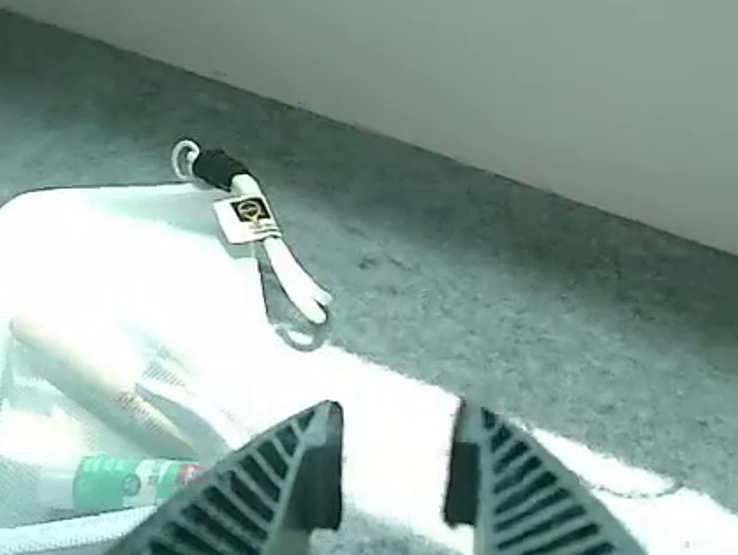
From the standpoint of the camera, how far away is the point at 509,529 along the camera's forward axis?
9.7cm

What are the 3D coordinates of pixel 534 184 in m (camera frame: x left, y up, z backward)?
(-0.109, 0.062, -0.520)

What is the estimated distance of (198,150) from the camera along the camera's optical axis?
486 mm

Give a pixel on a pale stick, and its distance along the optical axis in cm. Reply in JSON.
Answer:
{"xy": [103, 369], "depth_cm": 35.7}

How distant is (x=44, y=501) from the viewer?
0.998ft

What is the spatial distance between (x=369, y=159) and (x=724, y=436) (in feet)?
0.882

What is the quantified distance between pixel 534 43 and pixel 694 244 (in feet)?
0.518

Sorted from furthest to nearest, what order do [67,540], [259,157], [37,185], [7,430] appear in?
[259,157] → [37,185] → [7,430] → [67,540]

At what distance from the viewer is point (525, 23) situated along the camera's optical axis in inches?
18.35

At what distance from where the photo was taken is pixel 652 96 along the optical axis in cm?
46.3

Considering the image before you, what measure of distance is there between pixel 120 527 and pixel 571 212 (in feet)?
1.069

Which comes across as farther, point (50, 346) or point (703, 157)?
point (703, 157)

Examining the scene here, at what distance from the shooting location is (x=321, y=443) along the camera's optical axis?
11.7cm

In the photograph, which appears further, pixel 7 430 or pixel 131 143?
pixel 131 143

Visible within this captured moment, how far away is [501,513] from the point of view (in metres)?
0.100

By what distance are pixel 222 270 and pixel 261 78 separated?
19.2 centimetres

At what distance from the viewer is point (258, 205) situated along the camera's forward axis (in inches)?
16.57

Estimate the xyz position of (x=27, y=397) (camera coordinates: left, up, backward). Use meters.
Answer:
(0.142, -0.050, -0.340)
